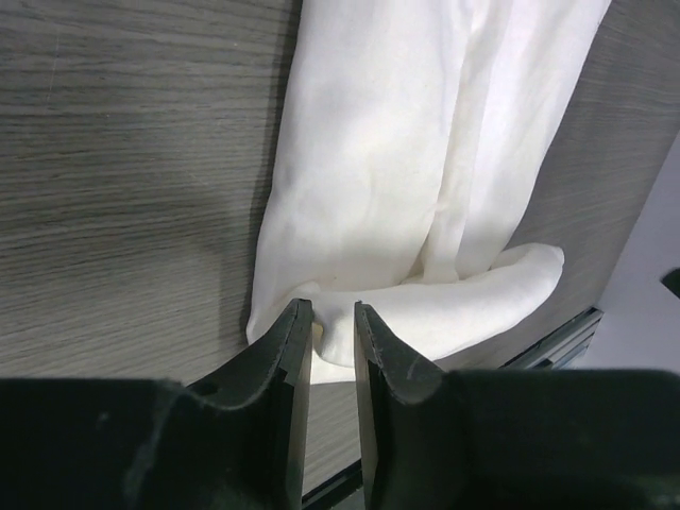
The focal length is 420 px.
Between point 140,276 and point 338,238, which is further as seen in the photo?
point 338,238

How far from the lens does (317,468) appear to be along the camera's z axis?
29.6 centimetres

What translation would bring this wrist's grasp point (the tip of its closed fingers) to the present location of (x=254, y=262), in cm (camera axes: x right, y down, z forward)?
(-3.5, -1.6, 3.4)

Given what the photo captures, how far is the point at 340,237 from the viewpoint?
0.637 feet

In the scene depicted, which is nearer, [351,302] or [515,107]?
[351,302]

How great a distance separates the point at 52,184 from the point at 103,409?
117 millimetres

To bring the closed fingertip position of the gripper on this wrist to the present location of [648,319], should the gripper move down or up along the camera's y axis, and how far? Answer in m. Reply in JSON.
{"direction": "down", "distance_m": 0.083}

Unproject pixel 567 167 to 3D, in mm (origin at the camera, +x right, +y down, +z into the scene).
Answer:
(201, -80, 367)

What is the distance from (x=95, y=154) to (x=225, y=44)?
0.055m

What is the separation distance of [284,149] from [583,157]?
33.6 cm

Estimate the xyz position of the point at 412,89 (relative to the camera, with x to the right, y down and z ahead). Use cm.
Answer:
(3.1, -7.3, 18.1)

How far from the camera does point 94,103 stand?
121 millimetres

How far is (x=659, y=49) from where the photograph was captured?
1.299 ft

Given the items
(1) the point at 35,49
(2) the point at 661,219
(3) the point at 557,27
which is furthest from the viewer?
(2) the point at 661,219

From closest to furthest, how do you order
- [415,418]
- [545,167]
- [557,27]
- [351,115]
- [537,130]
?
[415,418]
[351,115]
[557,27]
[537,130]
[545,167]

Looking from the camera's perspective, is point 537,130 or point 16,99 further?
point 537,130

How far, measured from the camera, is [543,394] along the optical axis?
33 millimetres

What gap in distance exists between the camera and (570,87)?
0.260 meters

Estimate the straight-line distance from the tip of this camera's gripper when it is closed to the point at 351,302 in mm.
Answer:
28

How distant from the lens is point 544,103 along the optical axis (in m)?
0.255

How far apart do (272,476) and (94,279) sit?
109mm

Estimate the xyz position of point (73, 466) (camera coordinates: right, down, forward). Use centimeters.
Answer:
(-1.9, 1.5, 3.0)

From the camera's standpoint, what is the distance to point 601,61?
1.071 ft

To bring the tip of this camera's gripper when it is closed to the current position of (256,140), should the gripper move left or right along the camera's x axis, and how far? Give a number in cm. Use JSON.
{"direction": "left", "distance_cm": 2.9}

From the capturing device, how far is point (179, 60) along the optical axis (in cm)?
13.1

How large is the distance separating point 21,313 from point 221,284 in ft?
0.225

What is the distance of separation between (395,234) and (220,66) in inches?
4.59
